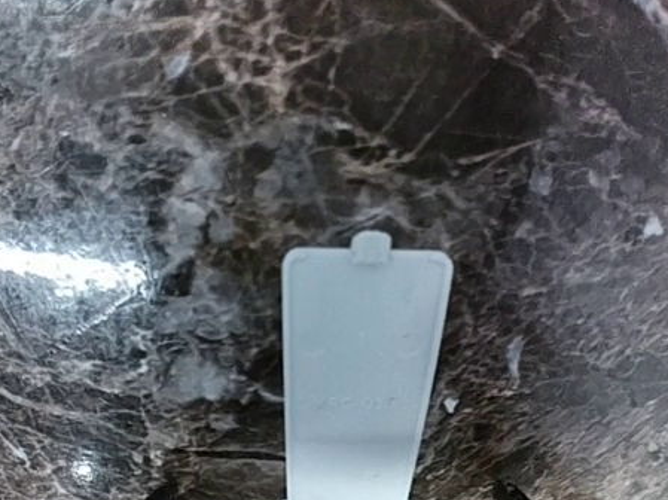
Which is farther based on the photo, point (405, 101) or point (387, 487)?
point (387, 487)

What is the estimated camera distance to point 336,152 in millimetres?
65

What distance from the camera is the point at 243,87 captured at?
6.1cm

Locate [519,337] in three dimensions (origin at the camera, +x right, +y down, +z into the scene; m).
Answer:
(0.030, 0.014, 0.078)

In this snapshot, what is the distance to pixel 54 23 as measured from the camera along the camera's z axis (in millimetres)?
55

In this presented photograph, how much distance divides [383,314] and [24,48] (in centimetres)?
6.4

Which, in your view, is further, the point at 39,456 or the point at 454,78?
the point at 39,456

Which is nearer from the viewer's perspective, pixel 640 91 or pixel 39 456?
pixel 640 91

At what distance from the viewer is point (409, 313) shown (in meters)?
0.075

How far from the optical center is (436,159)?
0.214ft

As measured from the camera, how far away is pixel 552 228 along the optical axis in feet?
0.230

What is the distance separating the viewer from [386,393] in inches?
3.23

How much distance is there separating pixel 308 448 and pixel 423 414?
0.071 ft

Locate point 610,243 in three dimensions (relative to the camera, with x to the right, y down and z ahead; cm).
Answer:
(4.3, -0.1, 7.1)

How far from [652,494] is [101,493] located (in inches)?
5.22

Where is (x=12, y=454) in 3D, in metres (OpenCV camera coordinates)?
(-0.070, 0.044, 0.090)

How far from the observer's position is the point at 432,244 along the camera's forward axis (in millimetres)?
71

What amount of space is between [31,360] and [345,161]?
0.065 meters

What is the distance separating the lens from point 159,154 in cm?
6.4

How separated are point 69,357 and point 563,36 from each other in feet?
0.298

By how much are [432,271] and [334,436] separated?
0.118ft
